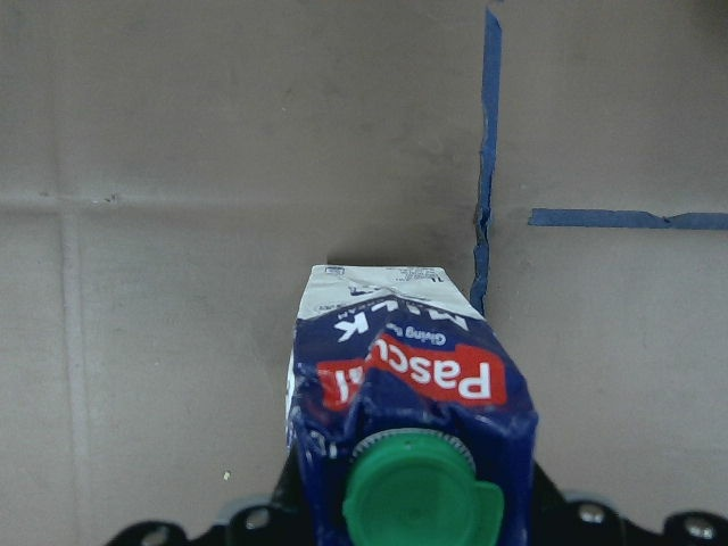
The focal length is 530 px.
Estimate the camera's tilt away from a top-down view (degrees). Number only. 10
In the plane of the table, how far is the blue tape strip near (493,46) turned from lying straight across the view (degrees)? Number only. 89
